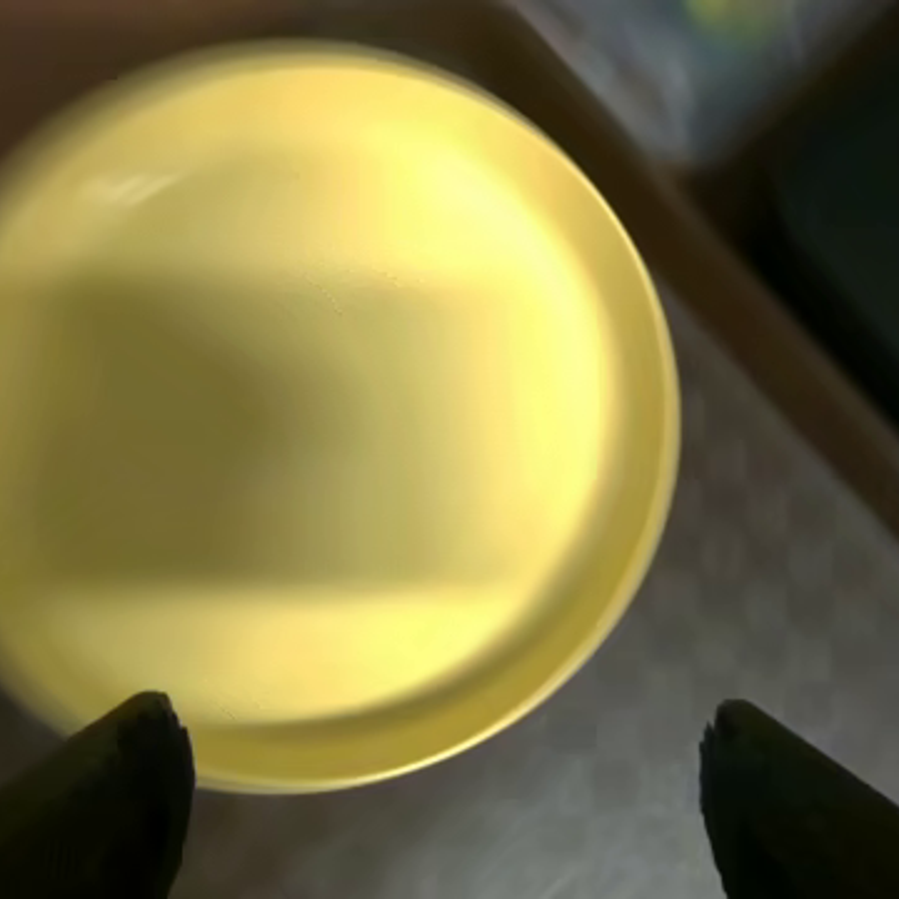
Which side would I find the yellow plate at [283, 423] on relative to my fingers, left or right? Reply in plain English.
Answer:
Relative to my fingers, the yellow plate at [283, 423] is on my left.
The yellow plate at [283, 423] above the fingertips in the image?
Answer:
Yes.
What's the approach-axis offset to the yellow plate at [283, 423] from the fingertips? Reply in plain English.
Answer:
The gripper's remaining advance to be level with the yellow plate at [283, 423] is 0.127 metres.
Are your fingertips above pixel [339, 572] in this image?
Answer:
No.
